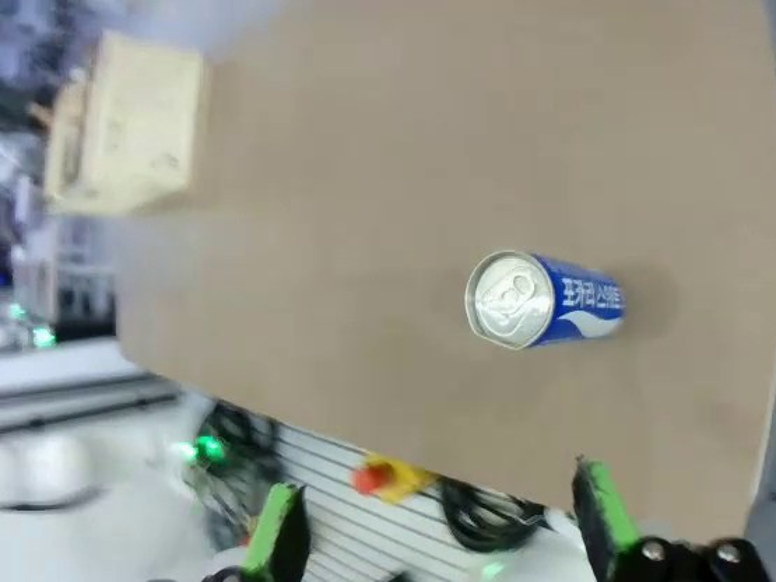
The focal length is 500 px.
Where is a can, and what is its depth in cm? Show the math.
Position in the image: (526, 300)
Opposite edges: (534, 344), (555, 261)
Apparent span = √((555 − 534)² + (344 − 261)²) = 86 px
Real span ≈ 4.8 cm
Distance = focal length × real span / apparent span = 500 × 4.8 / 86 = 27.9 cm
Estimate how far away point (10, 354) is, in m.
1.550
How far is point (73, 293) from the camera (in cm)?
289.4
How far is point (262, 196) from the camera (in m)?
0.625
